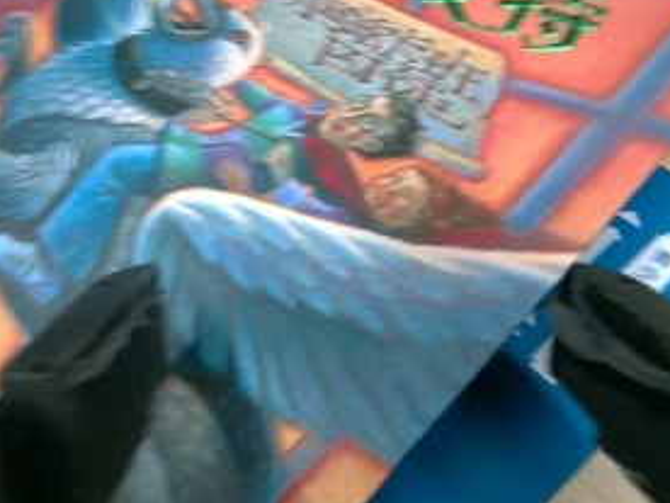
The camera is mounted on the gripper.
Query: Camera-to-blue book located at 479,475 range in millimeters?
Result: 103 millimetres
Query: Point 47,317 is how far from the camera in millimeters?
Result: 105 millimetres
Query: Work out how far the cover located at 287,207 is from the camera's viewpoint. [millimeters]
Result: 110 millimetres
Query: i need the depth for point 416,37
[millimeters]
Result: 125 millimetres
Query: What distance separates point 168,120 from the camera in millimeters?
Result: 125 millimetres
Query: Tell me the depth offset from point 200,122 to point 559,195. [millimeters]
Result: -22 millimetres
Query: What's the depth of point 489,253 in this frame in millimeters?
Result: 98 millimetres
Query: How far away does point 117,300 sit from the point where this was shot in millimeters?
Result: 76 millimetres
